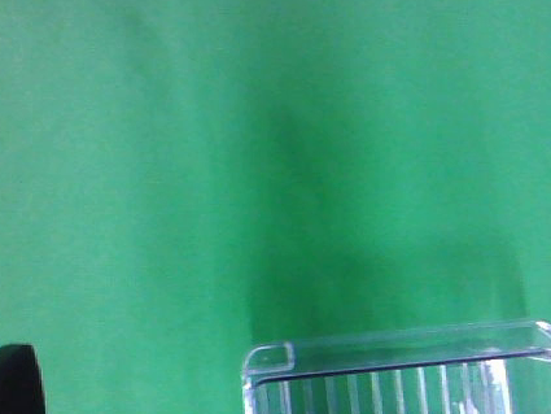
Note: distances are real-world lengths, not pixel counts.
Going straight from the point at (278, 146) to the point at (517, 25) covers 13.8 centimetres.
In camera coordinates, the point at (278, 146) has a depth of 31.7 centimetres.
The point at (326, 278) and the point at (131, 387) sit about 10.5 centimetres from each other.
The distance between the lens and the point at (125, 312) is 30.7 centimetres.
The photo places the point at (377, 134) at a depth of 31.9 centimetres.
